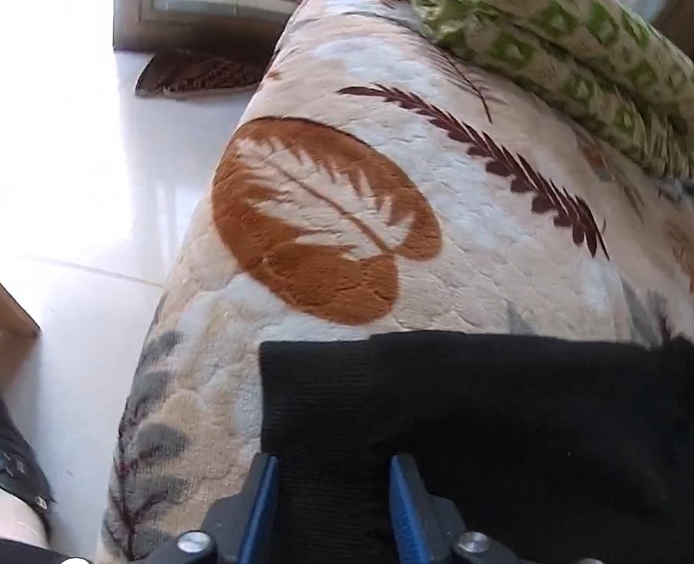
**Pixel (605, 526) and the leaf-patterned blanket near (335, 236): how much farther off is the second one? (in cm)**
6.7 cm.

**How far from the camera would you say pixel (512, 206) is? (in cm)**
24.6 cm.

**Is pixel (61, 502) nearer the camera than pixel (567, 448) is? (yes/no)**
No.

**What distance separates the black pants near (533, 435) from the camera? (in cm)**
13.0 cm.

